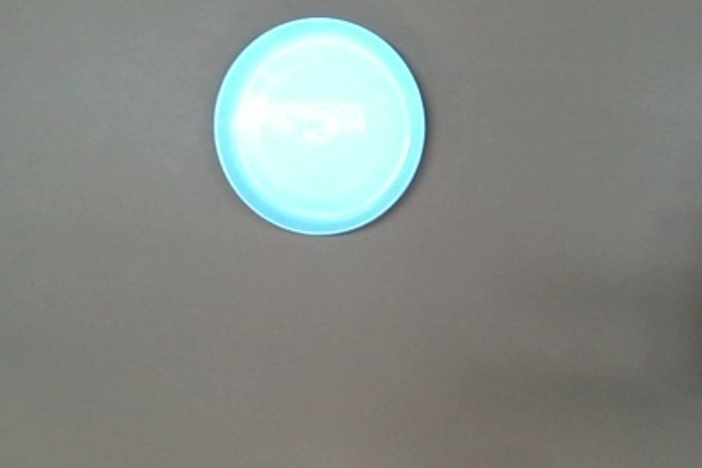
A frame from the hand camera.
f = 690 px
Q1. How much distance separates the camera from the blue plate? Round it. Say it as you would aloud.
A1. sixty centimetres

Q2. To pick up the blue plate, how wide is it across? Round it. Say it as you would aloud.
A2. eighteen centimetres

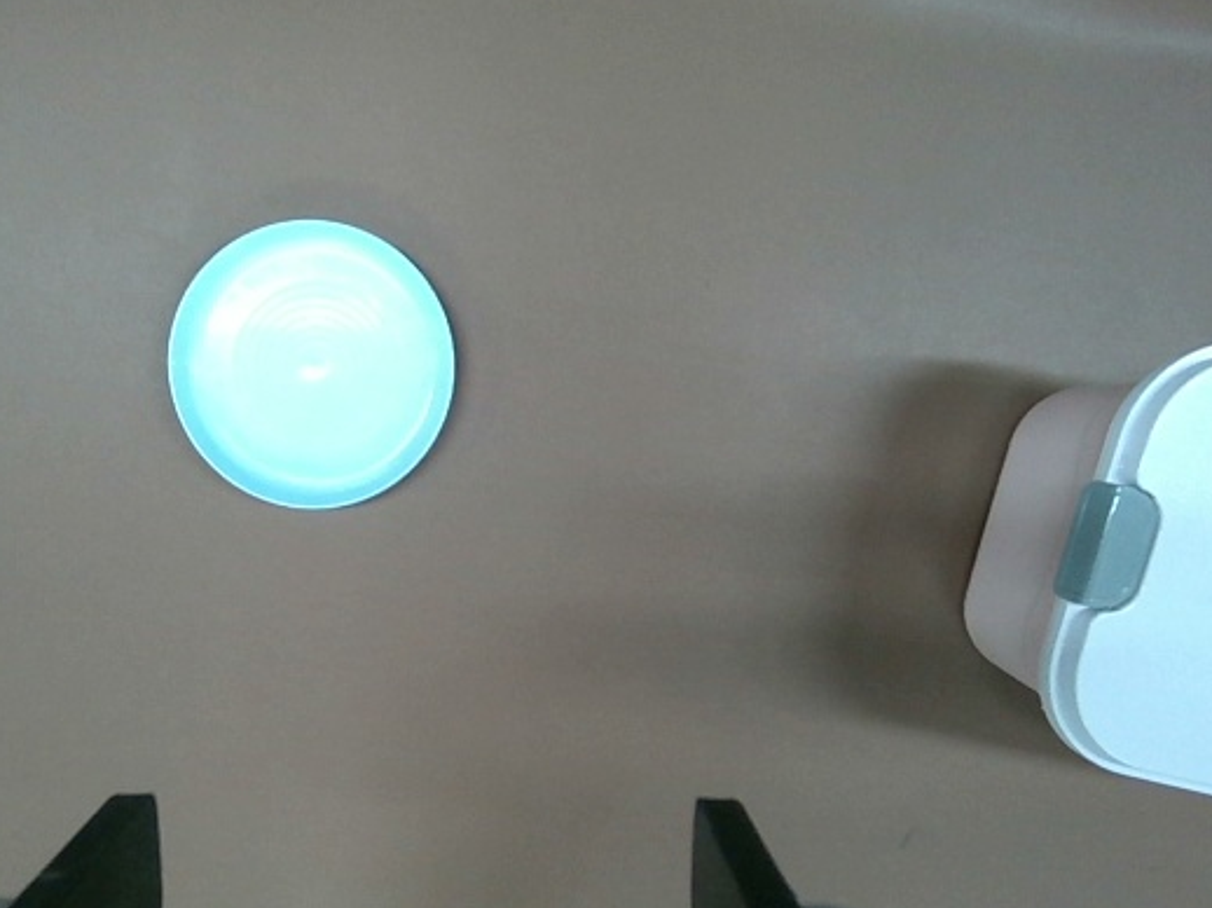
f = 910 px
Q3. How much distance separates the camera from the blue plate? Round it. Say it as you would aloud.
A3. fifty-nine centimetres

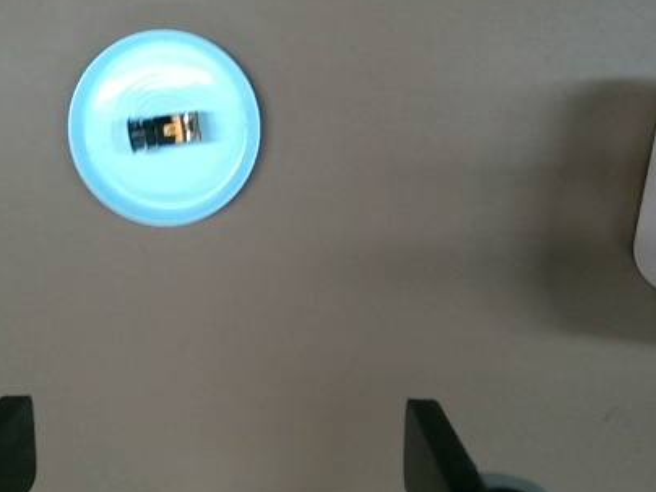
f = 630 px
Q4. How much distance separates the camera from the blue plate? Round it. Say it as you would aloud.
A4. sixty centimetres

